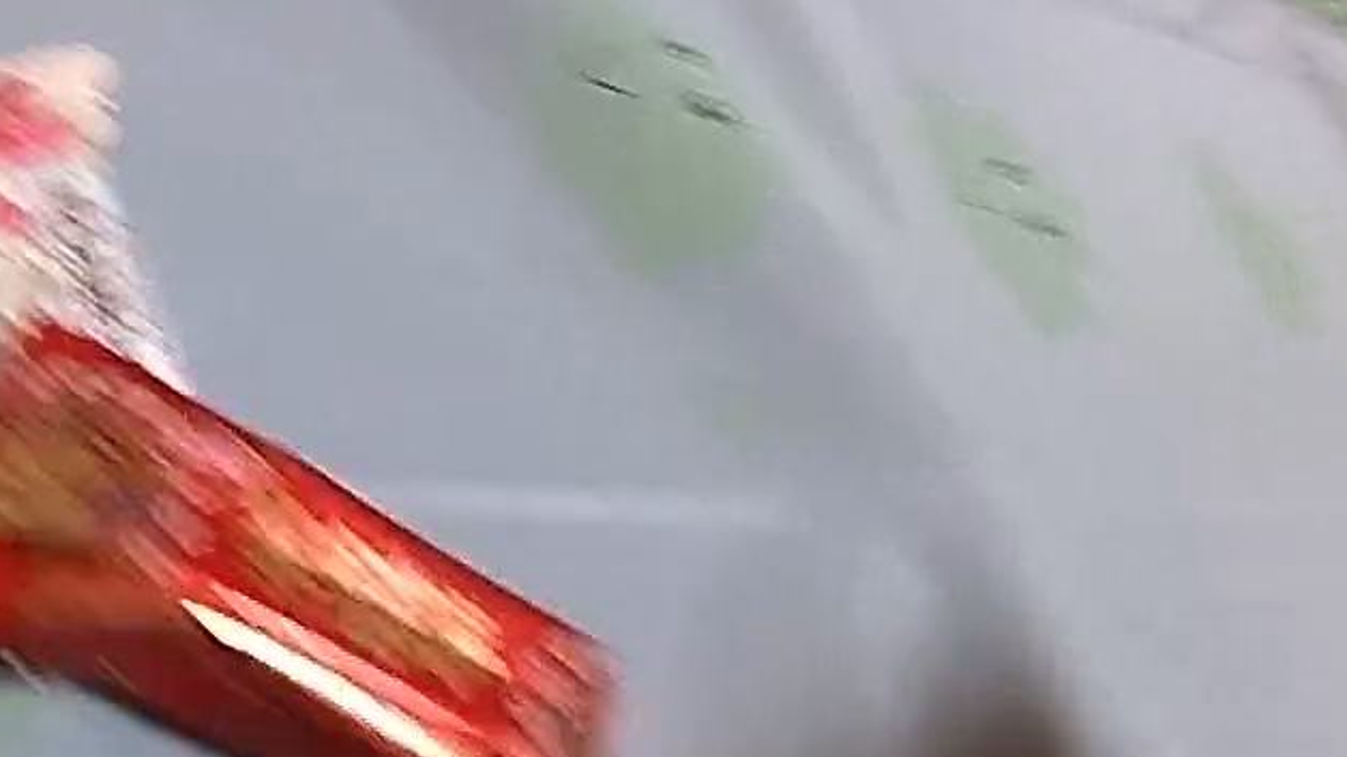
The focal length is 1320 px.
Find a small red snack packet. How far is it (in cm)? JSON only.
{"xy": [119, 541], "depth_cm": 11.8}
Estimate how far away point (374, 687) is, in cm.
12.4
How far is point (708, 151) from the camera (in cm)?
21.0
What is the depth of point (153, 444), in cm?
12.5
